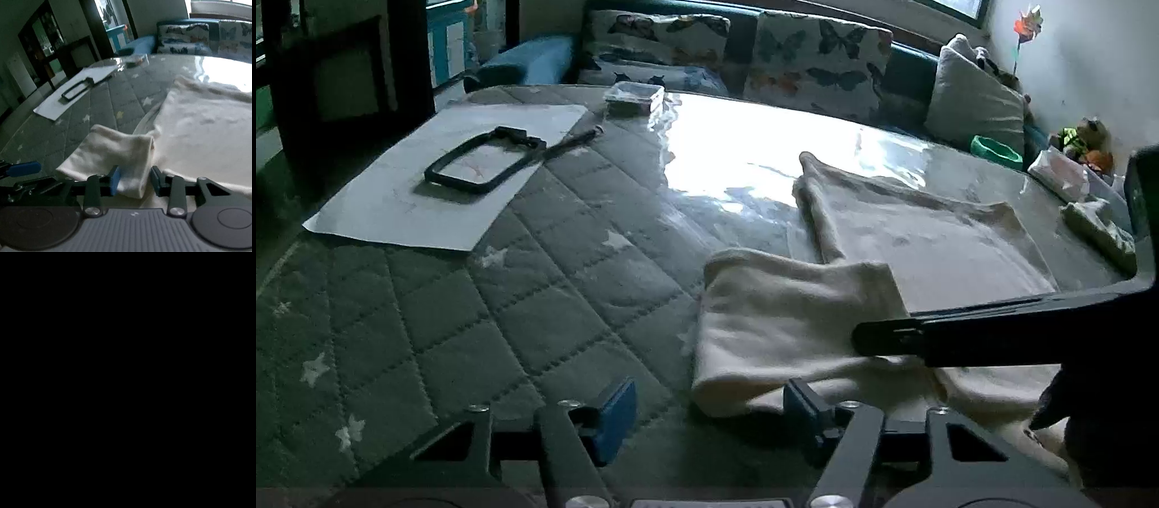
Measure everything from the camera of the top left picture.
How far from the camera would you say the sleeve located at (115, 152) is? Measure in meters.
0.177 meters

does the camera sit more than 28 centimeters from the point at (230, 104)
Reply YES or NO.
NO

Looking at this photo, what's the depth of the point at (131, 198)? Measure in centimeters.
13.5 centimeters

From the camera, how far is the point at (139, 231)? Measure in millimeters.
41 millimeters

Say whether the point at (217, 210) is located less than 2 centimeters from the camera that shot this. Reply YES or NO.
NO

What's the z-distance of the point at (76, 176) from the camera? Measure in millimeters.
166 millimeters

